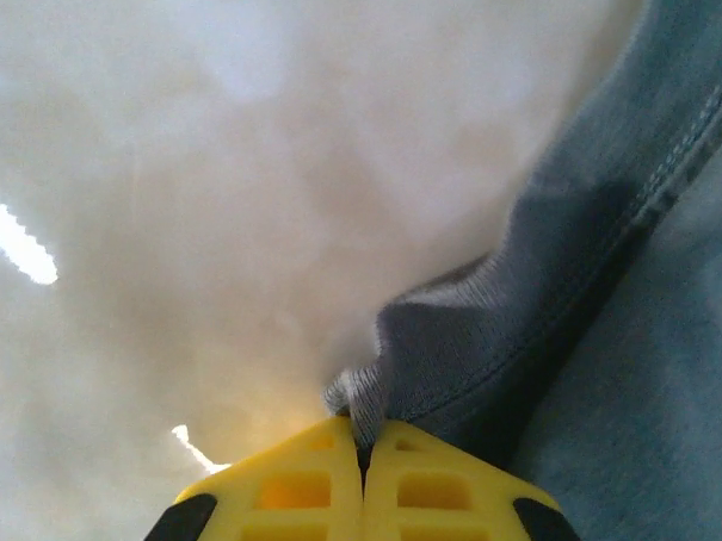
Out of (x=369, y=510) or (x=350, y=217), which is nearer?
(x=369, y=510)

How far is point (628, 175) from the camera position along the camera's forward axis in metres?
0.089

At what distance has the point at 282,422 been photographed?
9.1cm

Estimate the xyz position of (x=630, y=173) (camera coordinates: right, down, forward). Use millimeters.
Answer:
(51, -18, 88)

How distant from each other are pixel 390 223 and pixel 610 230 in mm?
44

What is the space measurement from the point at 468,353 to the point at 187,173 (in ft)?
0.194

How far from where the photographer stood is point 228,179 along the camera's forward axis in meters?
0.074

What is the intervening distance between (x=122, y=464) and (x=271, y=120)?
67 millimetres

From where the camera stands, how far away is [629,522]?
0.323 feet

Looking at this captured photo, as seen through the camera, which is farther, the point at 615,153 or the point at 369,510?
the point at 615,153

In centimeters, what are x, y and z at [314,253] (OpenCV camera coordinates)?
(-0.8, -0.3, 8.1)

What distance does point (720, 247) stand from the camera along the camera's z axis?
91mm

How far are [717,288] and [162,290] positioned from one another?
0.105 meters

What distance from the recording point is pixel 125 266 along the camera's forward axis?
0.074 meters

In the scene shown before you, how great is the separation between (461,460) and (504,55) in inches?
2.65

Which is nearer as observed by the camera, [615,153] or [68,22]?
[68,22]

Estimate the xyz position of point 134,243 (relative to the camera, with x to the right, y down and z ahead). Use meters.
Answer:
(-0.035, -0.004, 0.073)

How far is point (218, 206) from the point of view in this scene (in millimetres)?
75

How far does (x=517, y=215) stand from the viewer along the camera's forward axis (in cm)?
8.7

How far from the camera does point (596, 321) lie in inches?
3.79
